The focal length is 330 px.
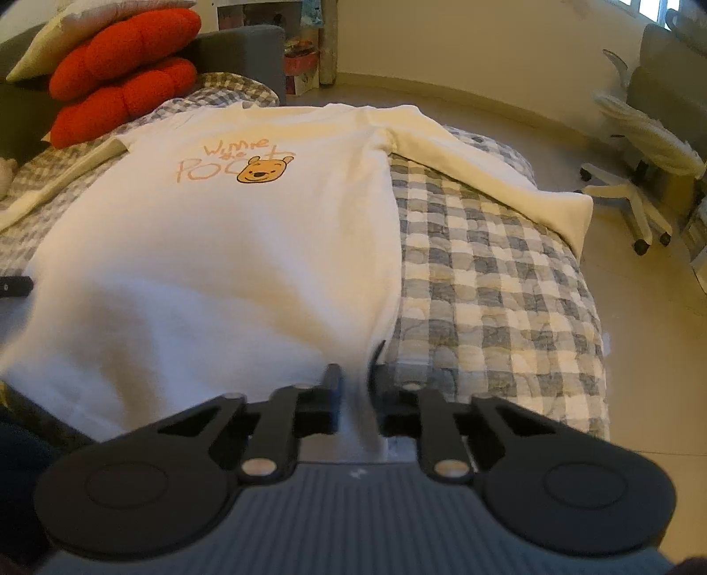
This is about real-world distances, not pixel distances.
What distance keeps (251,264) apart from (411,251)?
0.371ft

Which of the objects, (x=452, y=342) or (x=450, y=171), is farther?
(x=450, y=171)

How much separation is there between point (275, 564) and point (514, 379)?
0.169 meters

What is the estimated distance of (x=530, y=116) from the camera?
66.58 inches

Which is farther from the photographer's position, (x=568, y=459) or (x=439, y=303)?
(x=439, y=303)

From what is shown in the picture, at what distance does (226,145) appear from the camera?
342mm

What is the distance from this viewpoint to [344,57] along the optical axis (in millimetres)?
1827

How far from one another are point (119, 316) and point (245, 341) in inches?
4.01

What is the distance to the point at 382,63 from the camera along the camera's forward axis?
1.793m

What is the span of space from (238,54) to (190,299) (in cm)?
69.3

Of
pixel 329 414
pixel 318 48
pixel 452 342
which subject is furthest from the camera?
pixel 318 48

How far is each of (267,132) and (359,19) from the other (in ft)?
6.621

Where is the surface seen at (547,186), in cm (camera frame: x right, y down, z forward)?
(82.4, -46.0, 118.4)

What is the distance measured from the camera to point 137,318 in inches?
6.82

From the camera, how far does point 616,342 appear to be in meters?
0.680

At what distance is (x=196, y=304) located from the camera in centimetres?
19.1

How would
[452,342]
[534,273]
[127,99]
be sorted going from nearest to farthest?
[452,342], [534,273], [127,99]

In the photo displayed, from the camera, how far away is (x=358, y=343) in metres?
0.170

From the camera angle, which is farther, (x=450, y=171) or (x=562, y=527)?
(x=450, y=171)

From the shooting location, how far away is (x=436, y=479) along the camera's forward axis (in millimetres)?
57

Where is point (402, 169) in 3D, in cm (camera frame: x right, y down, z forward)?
(4.7, -12.4, 31.0)

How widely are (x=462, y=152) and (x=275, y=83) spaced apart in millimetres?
654

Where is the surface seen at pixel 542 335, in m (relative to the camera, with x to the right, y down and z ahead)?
(0.122, 0.028, 0.188)
